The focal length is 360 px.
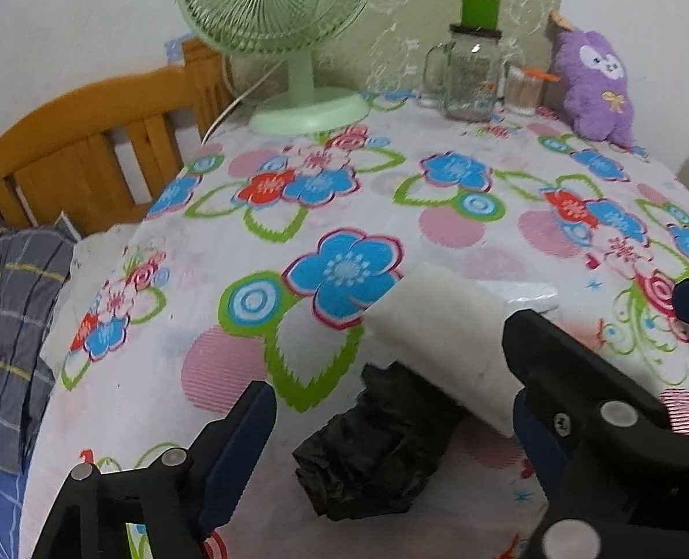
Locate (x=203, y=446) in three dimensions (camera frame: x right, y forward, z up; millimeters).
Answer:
(-39, 82, -43)

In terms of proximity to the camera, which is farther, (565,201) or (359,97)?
(359,97)

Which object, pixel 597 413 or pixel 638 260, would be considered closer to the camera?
pixel 597 413

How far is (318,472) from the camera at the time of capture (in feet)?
0.435

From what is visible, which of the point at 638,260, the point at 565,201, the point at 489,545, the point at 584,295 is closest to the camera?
the point at 489,545

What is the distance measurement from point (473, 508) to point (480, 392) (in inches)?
2.30

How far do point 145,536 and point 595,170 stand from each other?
0.542 metres

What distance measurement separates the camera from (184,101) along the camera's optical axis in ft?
1.715

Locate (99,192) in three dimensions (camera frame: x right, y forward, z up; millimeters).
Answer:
(-565, 652, 199)

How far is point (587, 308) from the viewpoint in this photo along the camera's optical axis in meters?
0.204

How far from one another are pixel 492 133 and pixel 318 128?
227mm

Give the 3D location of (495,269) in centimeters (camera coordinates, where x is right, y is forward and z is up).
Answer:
(10.7, 23.6, 0.8)

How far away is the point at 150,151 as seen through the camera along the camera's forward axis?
59.5 cm

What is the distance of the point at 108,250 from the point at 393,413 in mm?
497

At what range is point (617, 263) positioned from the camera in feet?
0.763

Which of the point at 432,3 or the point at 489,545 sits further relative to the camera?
the point at 432,3

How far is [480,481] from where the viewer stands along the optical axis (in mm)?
140

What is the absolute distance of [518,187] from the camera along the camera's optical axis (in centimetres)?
31.3

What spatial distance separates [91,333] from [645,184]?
0.617m

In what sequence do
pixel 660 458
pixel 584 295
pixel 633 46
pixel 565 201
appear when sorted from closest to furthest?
pixel 660 458
pixel 584 295
pixel 565 201
pixel 633 46

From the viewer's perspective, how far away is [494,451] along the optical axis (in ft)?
0.491

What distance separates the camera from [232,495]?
0.079m

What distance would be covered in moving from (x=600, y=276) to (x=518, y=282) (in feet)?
0.251
